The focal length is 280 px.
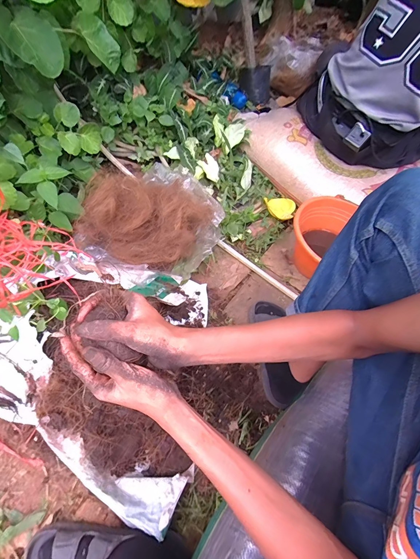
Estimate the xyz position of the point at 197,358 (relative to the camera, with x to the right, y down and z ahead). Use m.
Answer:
(-0.016, 0.096, 0.345)

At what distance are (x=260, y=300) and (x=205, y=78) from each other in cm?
84.3

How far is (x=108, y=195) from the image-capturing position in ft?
2.318

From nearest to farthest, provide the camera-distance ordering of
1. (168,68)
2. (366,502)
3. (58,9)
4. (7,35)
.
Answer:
(366,502) → (7,35) → (58,9) → (168,68)

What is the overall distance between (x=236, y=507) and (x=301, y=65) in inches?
52.64

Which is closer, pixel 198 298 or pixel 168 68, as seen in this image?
pixel 198 298

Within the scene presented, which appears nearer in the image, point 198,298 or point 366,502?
point 366,502

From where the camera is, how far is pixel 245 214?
0.871 m

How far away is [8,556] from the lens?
476mm

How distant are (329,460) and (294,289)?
44.0 cm

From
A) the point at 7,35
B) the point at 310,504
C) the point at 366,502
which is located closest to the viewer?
the point at 366,502

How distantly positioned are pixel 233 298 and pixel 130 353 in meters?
0.493

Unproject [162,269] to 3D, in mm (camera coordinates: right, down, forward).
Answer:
(-130, -27, 780)

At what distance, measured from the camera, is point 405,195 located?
350 mm

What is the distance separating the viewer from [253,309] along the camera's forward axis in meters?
0.745

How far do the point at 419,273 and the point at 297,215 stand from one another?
462 mm

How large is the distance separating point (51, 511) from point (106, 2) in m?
1.121

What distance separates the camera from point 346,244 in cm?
42.9

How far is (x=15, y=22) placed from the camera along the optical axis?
20.34 inches

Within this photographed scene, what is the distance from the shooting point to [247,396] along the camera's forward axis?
663mm

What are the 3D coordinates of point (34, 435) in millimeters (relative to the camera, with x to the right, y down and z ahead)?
(-352, 312, 565)

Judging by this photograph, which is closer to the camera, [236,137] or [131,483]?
[131,483]

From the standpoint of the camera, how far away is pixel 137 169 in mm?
963
